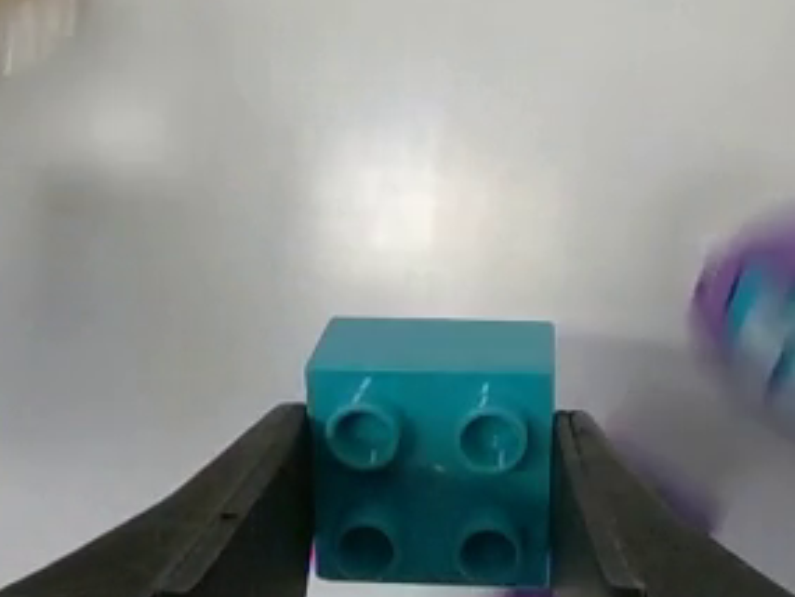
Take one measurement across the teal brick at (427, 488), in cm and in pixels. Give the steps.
Actual span ≈ 3.5 cm
Edges: (426, 585), (430, 323)
Apparent span = sqrt((430 - 426)^2 + (585 - 323)^2) = 262 px
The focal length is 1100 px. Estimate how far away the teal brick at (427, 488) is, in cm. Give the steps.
Distance = focal length * actual span / apparent span = 1100 * 3.5 / 262 = 14.7 cm
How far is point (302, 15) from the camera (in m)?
0.272
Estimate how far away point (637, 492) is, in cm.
11.0
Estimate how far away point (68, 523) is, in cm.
28.1
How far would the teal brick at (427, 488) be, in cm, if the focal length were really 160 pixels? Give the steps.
Distance = focal length * actual span / apparent span = 160 * 3.5 / 262 = 2.1 cm
